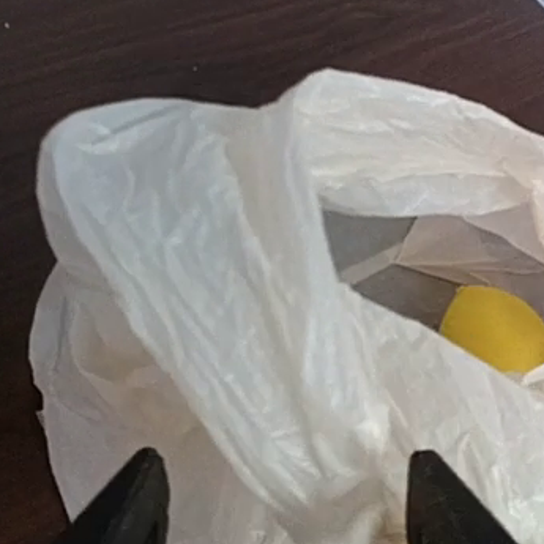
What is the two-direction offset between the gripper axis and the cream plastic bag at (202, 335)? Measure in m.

left by 0.017 m and up by 0.021 m

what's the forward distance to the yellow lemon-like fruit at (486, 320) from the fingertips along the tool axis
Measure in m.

0.157 m

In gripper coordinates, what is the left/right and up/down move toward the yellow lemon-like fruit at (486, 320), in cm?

right by 10.9 cm and down by 8.3 cm

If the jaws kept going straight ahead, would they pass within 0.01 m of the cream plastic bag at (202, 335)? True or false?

false

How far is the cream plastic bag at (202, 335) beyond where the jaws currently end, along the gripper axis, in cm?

1.9 cm

